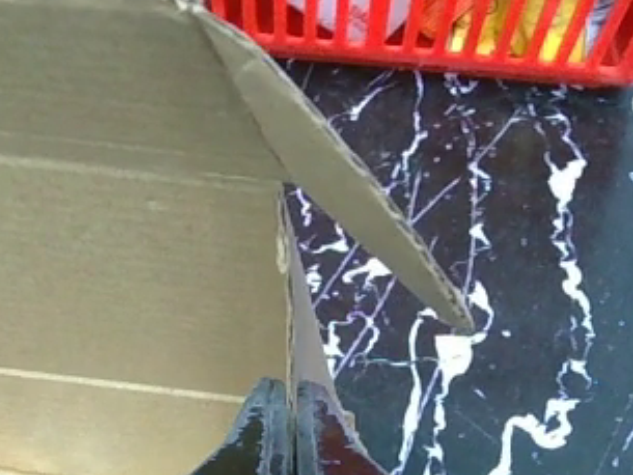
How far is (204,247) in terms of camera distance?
0.157 meters

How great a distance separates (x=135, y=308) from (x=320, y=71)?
25.4 cm

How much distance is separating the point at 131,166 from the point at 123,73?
0.077ft

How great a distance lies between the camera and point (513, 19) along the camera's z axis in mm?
368

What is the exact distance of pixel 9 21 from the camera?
11.6 cm

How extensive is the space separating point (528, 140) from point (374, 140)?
0.232ft

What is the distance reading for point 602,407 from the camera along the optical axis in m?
0.285

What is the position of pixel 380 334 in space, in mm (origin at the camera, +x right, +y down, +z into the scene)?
(24, 37, 304)

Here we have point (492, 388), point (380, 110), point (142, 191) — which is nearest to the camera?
point (142, 191)

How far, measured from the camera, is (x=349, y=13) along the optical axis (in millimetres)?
382

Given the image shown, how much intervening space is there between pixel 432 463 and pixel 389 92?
0.194 meters

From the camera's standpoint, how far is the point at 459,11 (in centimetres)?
39.0

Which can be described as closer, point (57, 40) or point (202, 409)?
point (57, 40)

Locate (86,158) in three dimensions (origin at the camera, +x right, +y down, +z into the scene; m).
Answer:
(-0.040, -0.013, 0.141)

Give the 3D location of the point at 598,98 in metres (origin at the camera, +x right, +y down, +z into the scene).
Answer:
(0.136, -0.066, 0.400)

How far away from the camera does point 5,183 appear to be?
15.0 cm

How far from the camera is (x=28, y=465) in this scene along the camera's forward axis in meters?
0.249

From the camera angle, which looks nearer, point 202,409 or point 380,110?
point 202,409

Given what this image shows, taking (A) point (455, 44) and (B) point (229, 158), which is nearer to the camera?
(B) point (229, 158)

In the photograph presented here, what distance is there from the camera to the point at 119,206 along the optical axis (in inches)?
5.94

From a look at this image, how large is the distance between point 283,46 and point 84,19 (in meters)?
0.290

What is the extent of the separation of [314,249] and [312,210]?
0.073ft

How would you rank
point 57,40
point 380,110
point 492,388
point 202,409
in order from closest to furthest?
point 57,40 < point 202,409 < point 492,388 < point 380,110
